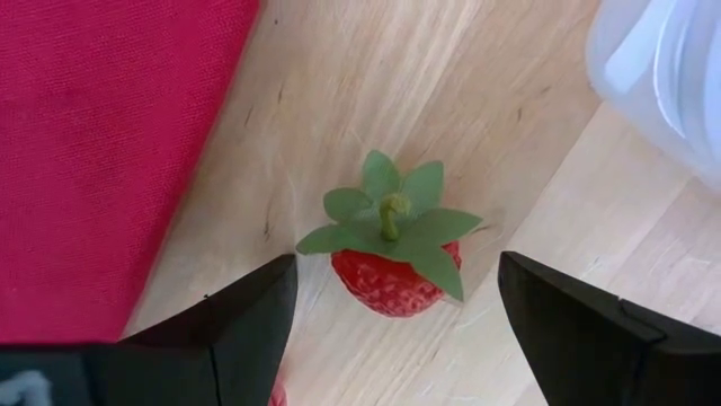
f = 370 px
the strawberry seen at (390, 265) depth = 0.080 metres
estimated depth of pixel (662, 311) = 0.137 metres
pixel (325, 332) z distance from camera = 0.118 metres
pixel (108, 107) depth estimate = 0.085 metres
pixel (411, 192) distance from viewpoint = 0.092 metres
depth of pixel (575, 68) = 0.101 metres
pixel (513, 190) distance from viewpoint = 0.110 metres
pixel (595, 166) distance to camera = 0.112 metres
